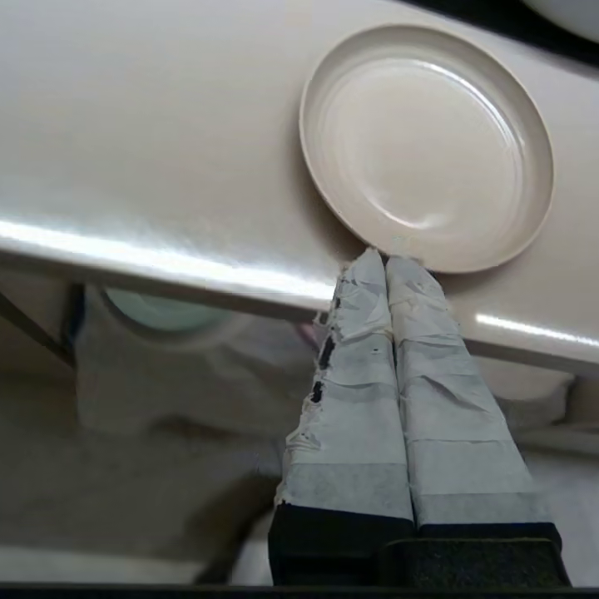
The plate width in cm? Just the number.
19.5

